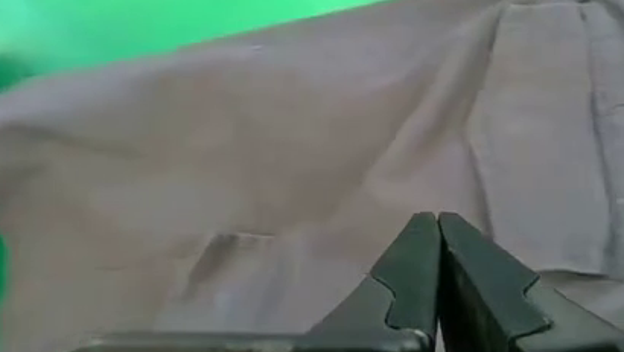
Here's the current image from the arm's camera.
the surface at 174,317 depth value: 25.8 cm
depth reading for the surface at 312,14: 33.1 cm
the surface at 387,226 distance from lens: 20.5 cm
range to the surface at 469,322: 7.1 cm
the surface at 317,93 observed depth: 28.4 cm
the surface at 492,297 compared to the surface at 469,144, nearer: the surface at 492,297
